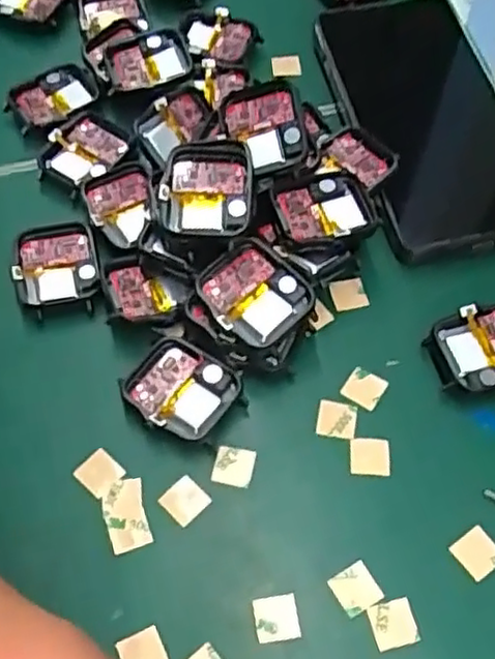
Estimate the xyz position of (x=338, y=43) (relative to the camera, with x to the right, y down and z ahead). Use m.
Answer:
(0.051, -0.161, 0.410)

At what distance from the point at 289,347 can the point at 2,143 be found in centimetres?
19.4

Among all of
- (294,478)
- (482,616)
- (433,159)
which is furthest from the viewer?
(433,159)

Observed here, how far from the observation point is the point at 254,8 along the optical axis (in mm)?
569

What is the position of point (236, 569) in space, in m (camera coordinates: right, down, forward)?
(-0.004, 0.090, 0.259)

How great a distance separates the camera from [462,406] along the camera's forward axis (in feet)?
0.97

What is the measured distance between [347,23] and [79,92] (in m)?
0.15

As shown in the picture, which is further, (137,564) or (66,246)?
(66,246)

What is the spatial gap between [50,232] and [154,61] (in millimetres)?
114

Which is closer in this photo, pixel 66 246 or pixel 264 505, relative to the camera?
pixel 264 505

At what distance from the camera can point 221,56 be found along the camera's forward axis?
15.29 inches

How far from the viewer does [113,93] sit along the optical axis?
1.219 ft

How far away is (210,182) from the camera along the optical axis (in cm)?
30.1

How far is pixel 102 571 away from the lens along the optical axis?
25.9 centimetres

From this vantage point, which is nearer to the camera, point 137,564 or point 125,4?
point 137,564

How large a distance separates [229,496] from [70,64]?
25.1 cm

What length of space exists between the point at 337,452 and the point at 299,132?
5.55 inches

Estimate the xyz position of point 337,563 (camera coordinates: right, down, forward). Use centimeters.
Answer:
(3.3, 8.7, 26.0)

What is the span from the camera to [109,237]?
0.33 metres

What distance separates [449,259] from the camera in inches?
13.05

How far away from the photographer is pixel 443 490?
27.5cm

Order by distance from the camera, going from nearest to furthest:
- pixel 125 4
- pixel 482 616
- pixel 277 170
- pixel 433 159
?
pixel 482 616
pixel 277 170
pixel 125 4
pixel 433 159

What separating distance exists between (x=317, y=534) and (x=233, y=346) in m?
0.08
